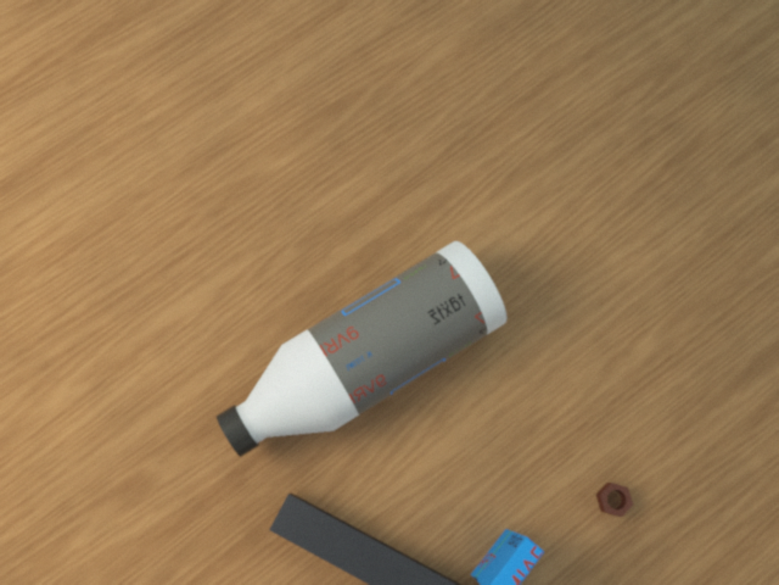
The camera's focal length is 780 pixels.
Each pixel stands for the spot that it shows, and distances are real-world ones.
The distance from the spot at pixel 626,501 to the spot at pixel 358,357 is 20 cm.
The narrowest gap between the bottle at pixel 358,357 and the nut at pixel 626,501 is 12 cm.
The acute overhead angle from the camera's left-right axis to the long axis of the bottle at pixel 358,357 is 32°.
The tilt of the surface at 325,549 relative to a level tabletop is 0°.
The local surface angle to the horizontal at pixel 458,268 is 20°.
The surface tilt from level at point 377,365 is 27°.
